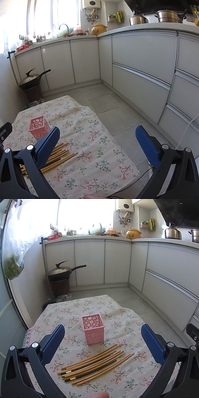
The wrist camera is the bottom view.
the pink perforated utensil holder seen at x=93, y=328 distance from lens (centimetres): 30
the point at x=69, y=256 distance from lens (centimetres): 110
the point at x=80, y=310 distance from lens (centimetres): 54
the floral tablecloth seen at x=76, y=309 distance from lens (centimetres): 55
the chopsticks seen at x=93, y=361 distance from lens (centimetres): 28
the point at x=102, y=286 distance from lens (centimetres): 143
